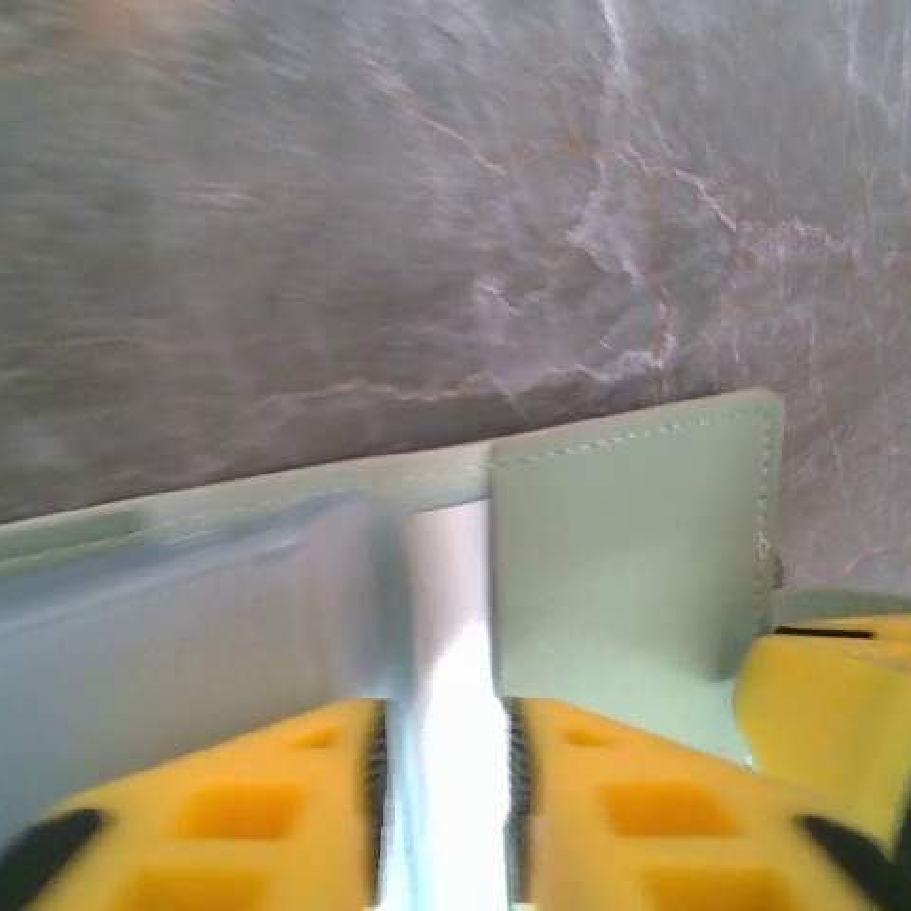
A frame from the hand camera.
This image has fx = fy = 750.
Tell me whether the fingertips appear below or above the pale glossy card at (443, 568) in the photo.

below

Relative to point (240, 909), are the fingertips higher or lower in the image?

higher

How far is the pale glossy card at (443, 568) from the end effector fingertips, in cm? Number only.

2.2

